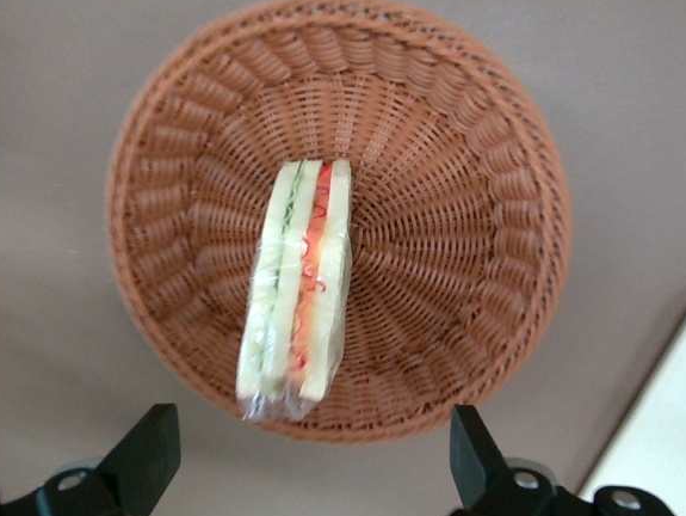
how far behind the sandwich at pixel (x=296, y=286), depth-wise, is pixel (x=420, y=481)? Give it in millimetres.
144 mm

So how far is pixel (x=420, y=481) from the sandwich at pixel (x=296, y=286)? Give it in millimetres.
252 mm

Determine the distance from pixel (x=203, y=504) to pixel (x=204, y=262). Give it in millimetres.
251 mm

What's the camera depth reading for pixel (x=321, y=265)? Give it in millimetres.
268 mm

